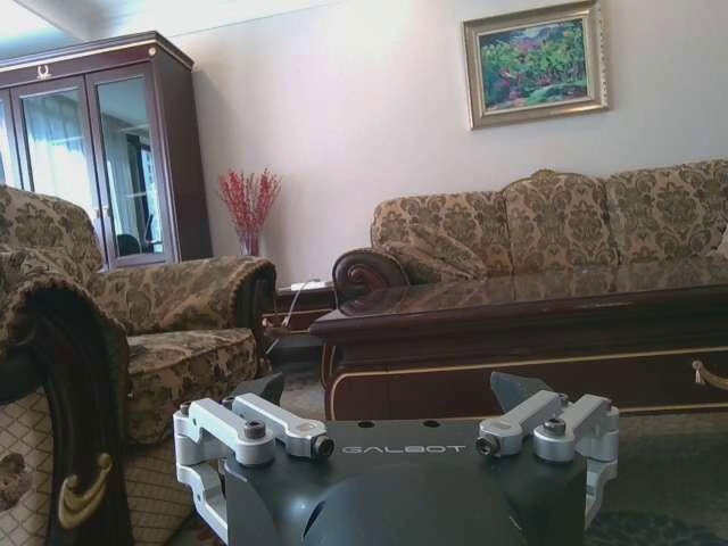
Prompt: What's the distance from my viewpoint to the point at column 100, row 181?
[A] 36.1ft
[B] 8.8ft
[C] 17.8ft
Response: B

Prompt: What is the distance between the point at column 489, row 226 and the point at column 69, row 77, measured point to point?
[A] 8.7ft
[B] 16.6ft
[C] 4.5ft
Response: A

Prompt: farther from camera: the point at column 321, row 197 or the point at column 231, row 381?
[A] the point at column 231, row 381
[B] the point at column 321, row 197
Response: B

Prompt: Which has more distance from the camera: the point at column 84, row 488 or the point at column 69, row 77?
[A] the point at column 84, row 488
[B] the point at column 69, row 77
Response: B

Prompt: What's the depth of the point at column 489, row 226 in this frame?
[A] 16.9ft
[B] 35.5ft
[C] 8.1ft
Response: C

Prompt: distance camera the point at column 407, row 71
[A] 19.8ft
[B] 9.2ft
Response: B

